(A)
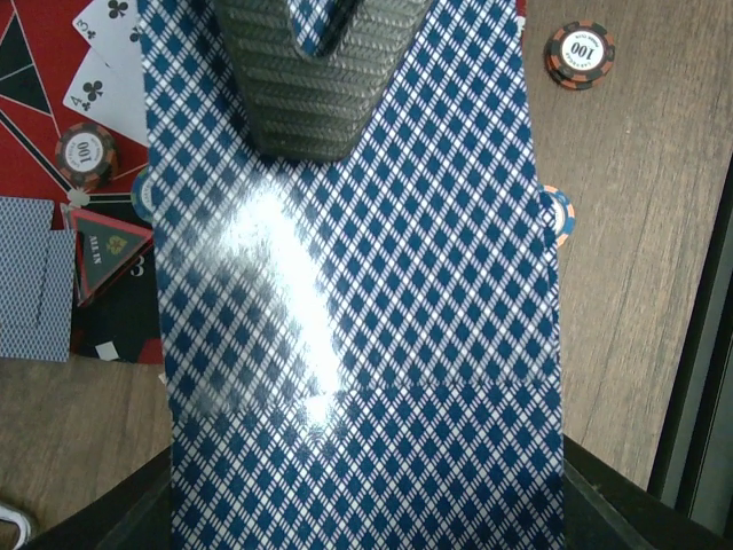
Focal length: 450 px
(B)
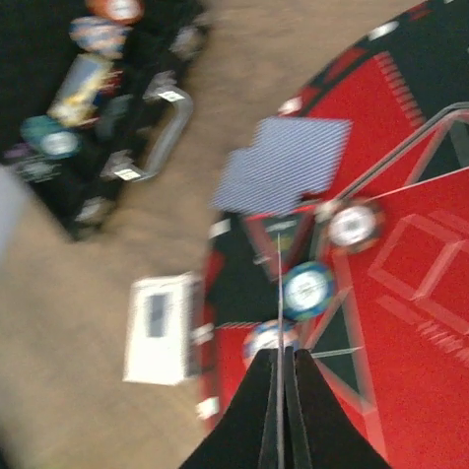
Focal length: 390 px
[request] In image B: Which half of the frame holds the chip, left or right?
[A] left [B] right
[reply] [B] right
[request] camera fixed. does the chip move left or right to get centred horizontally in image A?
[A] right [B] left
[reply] [A] right
